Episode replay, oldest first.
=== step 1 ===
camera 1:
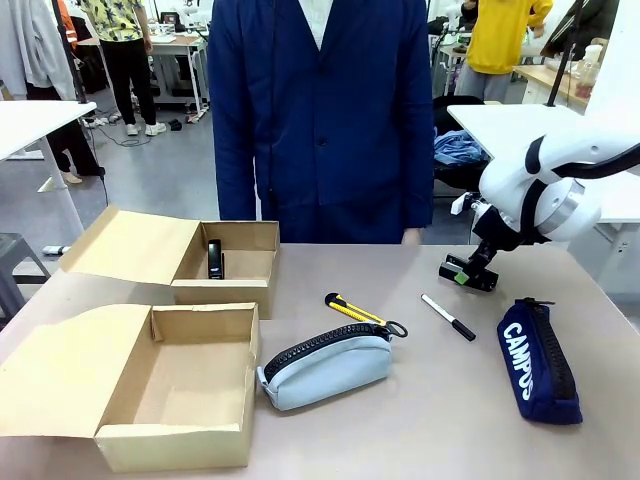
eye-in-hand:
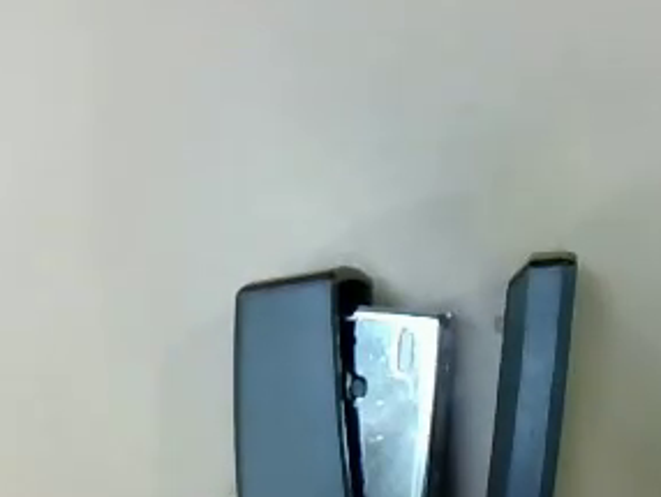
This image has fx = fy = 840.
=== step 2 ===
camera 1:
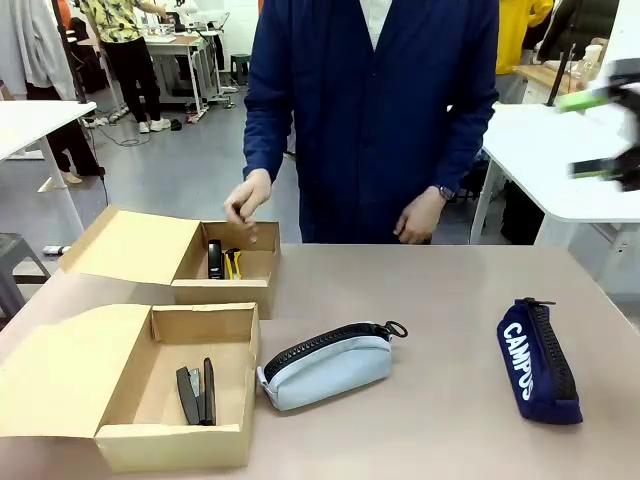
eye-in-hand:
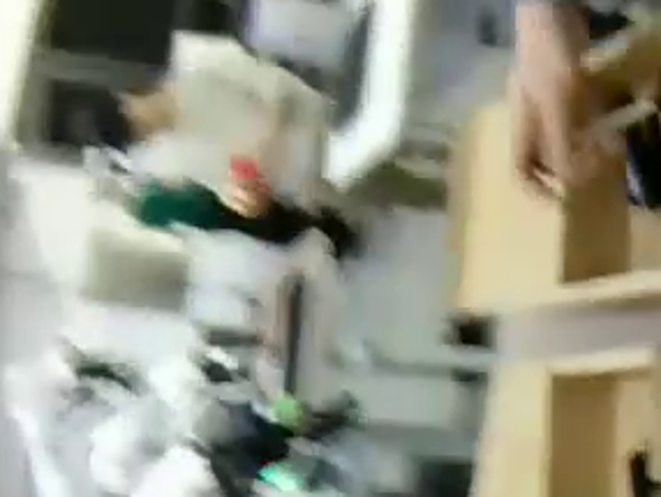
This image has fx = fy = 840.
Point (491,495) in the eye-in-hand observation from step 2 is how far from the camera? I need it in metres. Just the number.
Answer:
0.899
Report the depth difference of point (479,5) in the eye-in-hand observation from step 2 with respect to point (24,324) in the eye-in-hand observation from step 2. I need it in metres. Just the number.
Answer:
-3.133
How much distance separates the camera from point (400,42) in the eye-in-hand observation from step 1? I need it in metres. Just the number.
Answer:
0.155
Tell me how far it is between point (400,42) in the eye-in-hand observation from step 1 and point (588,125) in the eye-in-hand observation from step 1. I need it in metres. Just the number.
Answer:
0.038
